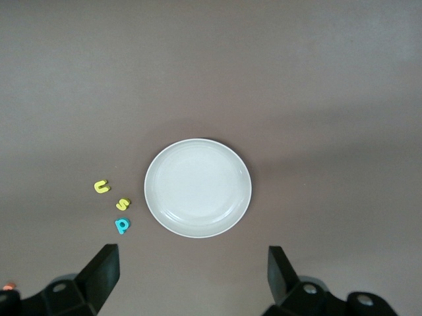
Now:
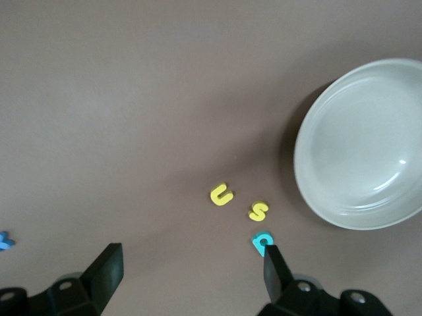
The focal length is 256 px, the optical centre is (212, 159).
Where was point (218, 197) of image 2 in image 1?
[99, 187]
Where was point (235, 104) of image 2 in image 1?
[122, 136]
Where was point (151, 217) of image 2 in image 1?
[55, 186]
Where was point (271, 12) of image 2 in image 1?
[155, 91]
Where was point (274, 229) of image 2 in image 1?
[131, 218]
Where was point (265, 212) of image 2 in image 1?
[126, 205]
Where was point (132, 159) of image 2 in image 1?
[52, 147]
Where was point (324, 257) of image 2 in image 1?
[160, 247]
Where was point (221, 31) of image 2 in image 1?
[123, 92]
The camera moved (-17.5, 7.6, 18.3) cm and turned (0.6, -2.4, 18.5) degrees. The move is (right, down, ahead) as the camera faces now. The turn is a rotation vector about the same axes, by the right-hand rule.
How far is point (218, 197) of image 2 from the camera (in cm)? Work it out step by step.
Match in image 1: (99, 187)
Lens distortion: small
With the camera's turn undone = (99, 187) rotated by (-0.6, 2.4, -18.5) degrees = (126, 221)
Parallax in x = 126 - 218 = -92 px
Pixels from centre = 126 - 212 = -86 px
Depth = (focal length * move right - pixels from centre * move ahead) / parallax = (256 * (-17.5) - (-86) * 18.3) / (-92) = (-4480 - (-1573.8)) / (-92) = -2906.2 / (-92) = 31.6 cm
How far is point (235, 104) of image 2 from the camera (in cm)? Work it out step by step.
Match in image 1: (122, 136)
Lens distortion: small
With the camera's turn undone = (122, 136) rotated by (-0.6, 2.4, -18.5) degrees = (132, 167)
Parallax in x = 132 - 235 = -103 px
Pixels from centre = 132 - 212 = -80 px
Depth = (focal length * move right - pixels from centre * move ahead) / parallax = (256 * (-17.5) - (-80) * 18.3) / (-103) = (-4480 - (-1464)) / (-103) = -3016 / (-103) = 29.3 cm
